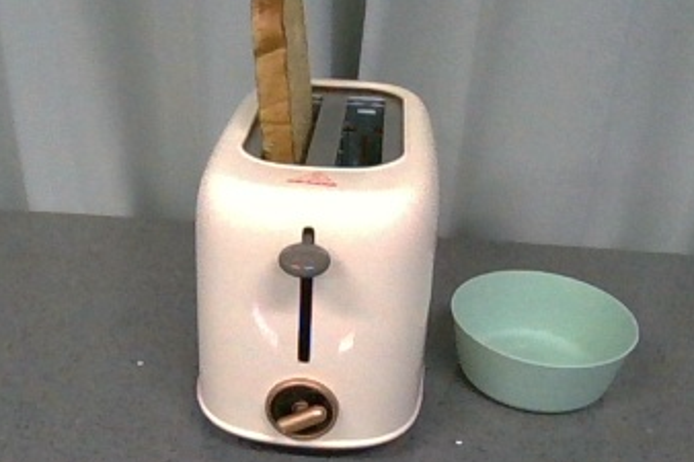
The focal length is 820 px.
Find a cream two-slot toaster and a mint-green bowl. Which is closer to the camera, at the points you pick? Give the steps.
Cream two-slot toaster: pixel (317, 249), depth ~ 38.7 cm
Mint-green bowl: pixel (545, 341), depth ~ 58.4 cm
Compare the depths: 38.7 < 58.4
Closer: cream two-slot toaster
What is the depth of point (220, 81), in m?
0.67
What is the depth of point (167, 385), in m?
0.54
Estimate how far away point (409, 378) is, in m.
0.46
